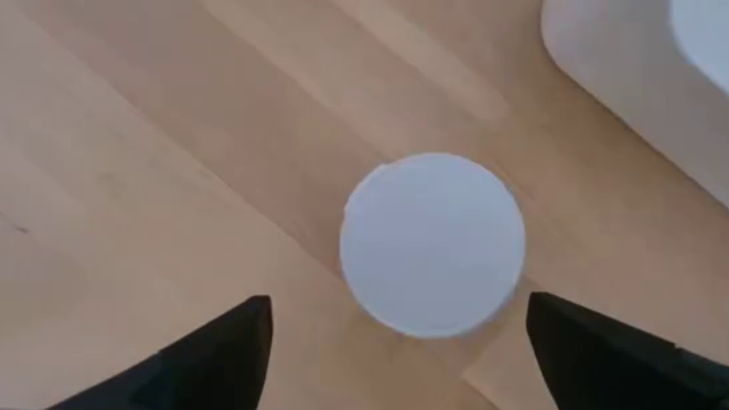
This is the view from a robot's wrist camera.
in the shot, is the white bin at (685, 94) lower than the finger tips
No.
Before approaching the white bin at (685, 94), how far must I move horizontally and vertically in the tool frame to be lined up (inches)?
The alignment correction needed for the white bin at (685, 94) in the end effector's frame is 3.1 in to the right and 2.0 in up.
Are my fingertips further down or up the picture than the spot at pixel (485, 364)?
The fingertips are further up in the picture.
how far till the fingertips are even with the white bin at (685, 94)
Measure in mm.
Only counting the approach direction, the white bin at (685, 94) is forward of the fingertip plane by 28 mm.
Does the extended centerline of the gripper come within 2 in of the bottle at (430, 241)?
Yes.
